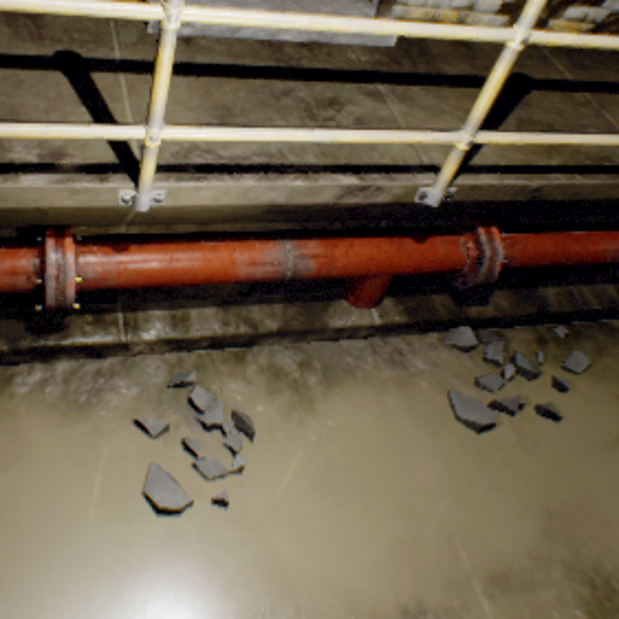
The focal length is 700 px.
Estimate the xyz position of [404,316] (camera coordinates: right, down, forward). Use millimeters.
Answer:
(456, -1, 3679)

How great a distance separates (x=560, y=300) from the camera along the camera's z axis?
4.08 m

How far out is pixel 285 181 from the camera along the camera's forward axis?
2731mm

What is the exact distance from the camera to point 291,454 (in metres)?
3.17

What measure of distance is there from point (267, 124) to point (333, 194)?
1.42 feet

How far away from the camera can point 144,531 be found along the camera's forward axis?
279 cm

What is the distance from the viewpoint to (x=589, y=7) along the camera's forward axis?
424 centimetres

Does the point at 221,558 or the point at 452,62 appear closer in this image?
the point at 221,558

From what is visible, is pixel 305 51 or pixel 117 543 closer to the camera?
pixel 117 543

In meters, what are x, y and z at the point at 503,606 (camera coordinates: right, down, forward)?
(0.71, 1.09, 3.05)

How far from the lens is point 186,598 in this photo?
8.87 ft

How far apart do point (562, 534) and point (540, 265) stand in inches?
48.7

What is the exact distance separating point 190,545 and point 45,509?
56 cm

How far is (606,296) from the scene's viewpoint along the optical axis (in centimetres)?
420

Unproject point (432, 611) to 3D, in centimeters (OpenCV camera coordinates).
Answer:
(43, 108, 296)

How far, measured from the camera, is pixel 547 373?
389 centimetres

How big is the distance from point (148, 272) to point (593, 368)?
2.44 m

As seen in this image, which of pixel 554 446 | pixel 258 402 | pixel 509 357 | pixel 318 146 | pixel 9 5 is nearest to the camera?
pixel 9 5

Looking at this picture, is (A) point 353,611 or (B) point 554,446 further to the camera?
(B) point 554,446

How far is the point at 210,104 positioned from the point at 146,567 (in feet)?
5.96

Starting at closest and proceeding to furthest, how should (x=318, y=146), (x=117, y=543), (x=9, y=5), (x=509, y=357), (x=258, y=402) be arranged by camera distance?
(x=9, y=5) < (x=117, y=543) < (x=318, y=146) < (x=258, y=402) < (x=509, y=357)

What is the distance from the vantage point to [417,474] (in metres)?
3.30

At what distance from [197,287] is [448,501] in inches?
55.3
